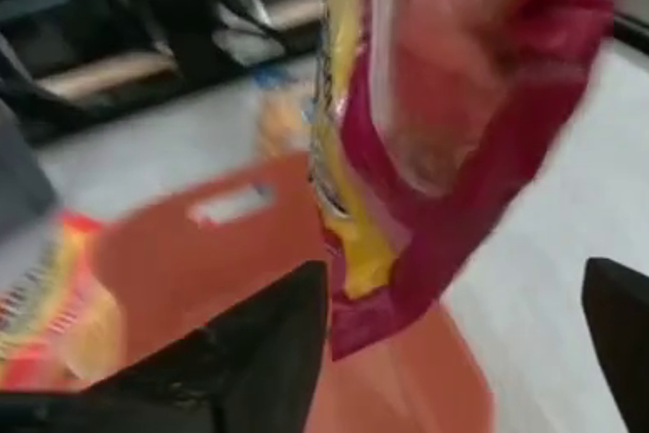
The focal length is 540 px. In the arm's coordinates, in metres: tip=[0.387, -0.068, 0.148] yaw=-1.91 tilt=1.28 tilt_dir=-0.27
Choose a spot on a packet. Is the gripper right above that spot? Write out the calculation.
Packet: at (433, 83)
Spot straight below the gripper: (454, 279)
Error right in the image ≈ 0.004 m
Error up in the image ≈ -0.006 m, after correcting for the viewing angle (in raw pixels, the point is above the landing spot)
Image right, in the arm's axes = (cos(yaw), sin(yaw)) = (cos(-1.91), sin(-1.91)) = (-0.333, -0.943)
Image up, in the arm's axes = (-sin(yaw), cos(yaw)) = (0.943, -0.333)
Move = error right × image right + error up × image up = 0.004 × (-0.333, -0.943) + (-0.006) × (0.943, -0.333) = (-0.007, -0.002) m
New position = tip + move = (0.387, -0.068) + (-0.007, -0.002) = (0.380, -0.070) m
Distance to move = √((-0.007)² + (-0.002)²) = 0.007 m
Lined up (within 0.02 m)? 0.007 < 0.02, so yes
